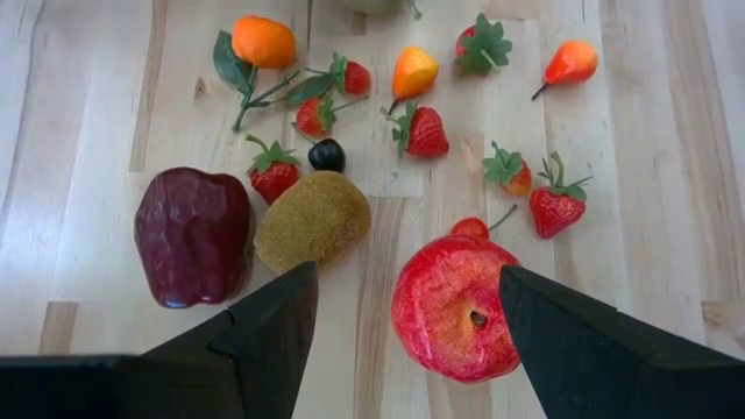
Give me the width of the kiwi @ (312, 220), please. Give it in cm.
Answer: About 6.9 cm.
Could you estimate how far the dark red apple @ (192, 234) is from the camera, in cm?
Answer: About 20.7 cm.
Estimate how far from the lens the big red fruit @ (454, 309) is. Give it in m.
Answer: About 0.183 m.
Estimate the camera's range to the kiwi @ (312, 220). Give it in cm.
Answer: About 21.1 cm.
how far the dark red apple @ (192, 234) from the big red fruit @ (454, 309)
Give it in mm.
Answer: About 146 mm.
